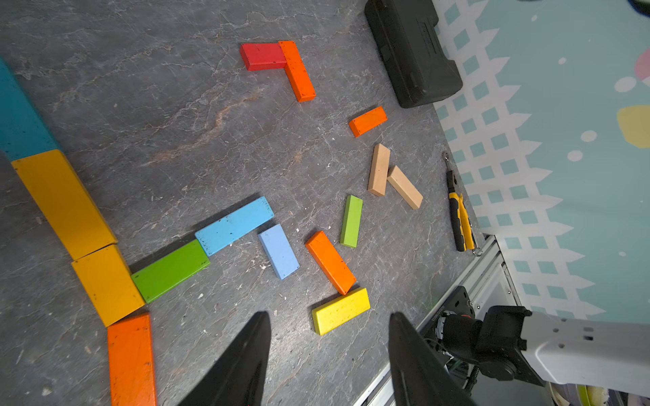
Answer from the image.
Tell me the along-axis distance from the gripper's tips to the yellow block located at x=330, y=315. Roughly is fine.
142 millimeters
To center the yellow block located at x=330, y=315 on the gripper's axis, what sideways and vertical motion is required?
right 4 millimeters, then down 181 millimeters
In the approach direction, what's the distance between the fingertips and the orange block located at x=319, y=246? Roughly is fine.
191 millimeters
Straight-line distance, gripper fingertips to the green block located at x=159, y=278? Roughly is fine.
205 millimeters
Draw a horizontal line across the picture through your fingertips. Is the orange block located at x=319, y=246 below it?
no
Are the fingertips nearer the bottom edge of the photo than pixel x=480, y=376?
no
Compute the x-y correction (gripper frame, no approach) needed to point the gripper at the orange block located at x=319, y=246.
left 11 millimeters, then down 112 millimeters
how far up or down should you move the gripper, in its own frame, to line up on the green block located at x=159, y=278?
down 76 millimeters
